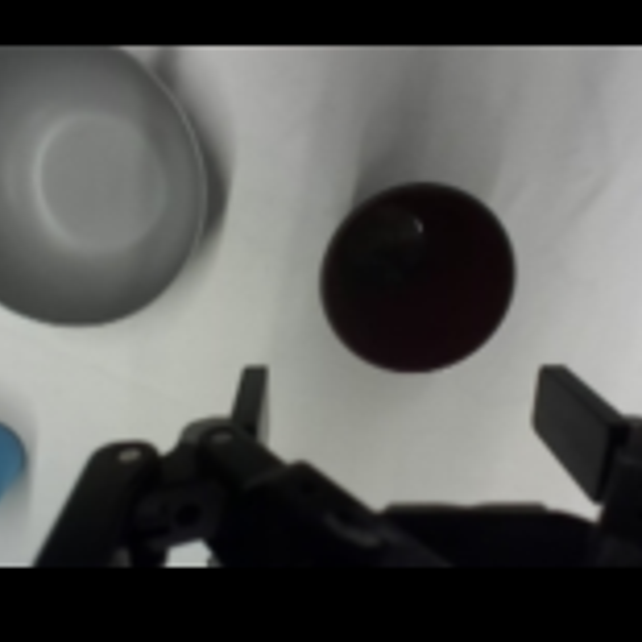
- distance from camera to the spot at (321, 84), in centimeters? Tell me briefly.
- From the viewpoint of this photo, the spot at (321, 84) is 33.5 cm away.
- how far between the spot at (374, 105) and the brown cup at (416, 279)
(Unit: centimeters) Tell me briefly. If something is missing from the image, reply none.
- The spot at (374, 105) and the brown cup at (416, 279) sit about 12.2 cm from each other.
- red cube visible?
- No.
